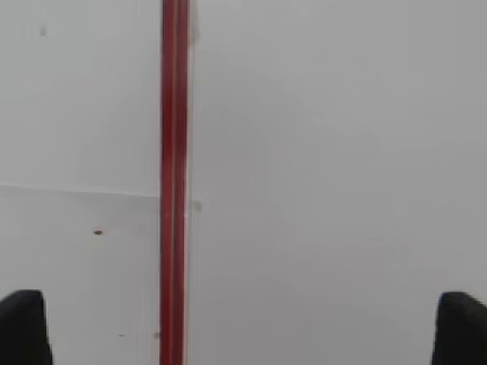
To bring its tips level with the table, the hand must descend 12 centimeters.
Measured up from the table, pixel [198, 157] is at 0 centimeters.
